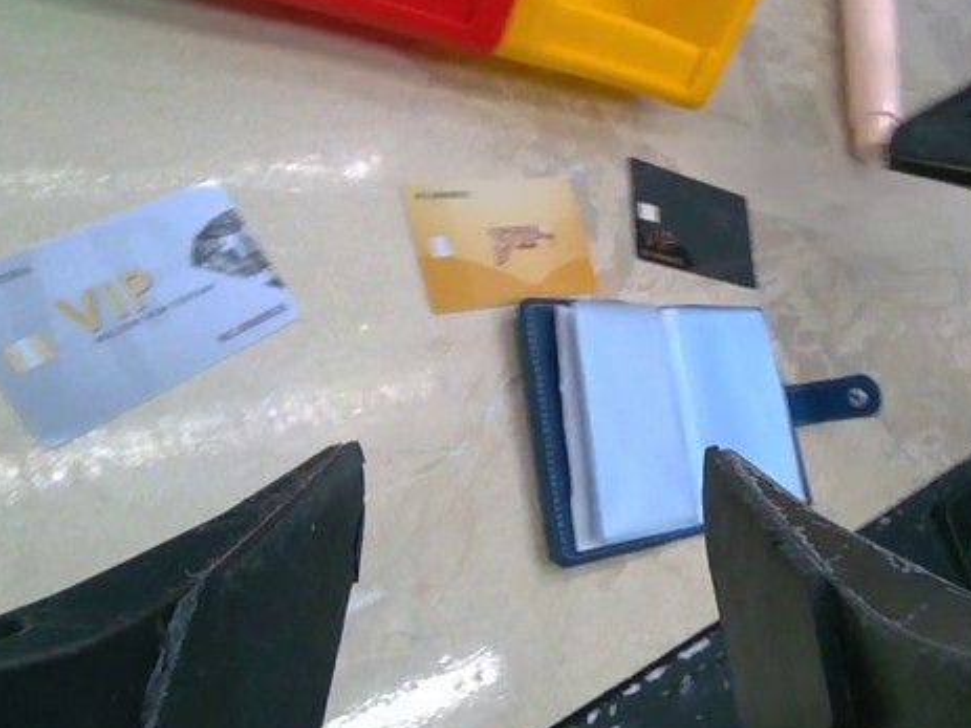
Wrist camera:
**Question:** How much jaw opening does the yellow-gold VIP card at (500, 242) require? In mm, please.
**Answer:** 52

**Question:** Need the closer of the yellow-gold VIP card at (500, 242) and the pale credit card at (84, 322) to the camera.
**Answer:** pale credit card

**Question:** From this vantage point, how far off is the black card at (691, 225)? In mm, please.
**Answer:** 409

